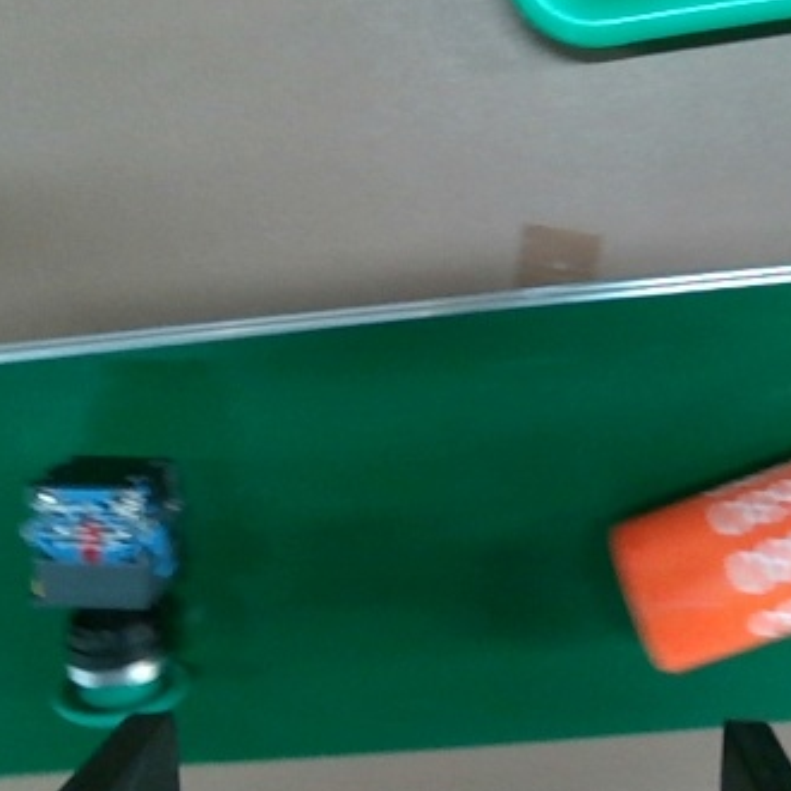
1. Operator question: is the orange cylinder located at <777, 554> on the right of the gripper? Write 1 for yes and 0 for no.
1
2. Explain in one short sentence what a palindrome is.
A palindrome is a word or phrase that reads the same forwards and backwards.
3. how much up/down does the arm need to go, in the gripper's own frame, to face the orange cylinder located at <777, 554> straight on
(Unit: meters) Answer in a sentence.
The vertical component of the orange cylinder located at <777, 554>'s offset from the gripper axis, in the wrist image, is 0.008 m up.
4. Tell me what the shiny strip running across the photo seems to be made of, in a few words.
Shiny metal
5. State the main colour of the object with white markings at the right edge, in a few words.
Bright orange
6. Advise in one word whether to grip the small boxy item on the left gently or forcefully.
Gently
